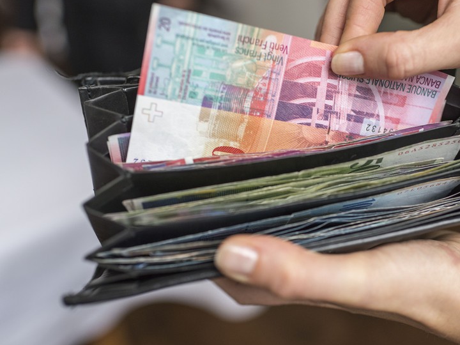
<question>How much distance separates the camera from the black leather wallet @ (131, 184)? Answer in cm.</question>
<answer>around 23.7 centimeters</answer>
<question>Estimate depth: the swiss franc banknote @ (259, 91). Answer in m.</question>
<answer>around 0.283 meters</answer>
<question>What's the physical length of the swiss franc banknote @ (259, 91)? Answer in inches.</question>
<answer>around 5.4 inches</answer>
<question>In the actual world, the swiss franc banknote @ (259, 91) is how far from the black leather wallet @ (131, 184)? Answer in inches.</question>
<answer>around 3.1 inches</answer>
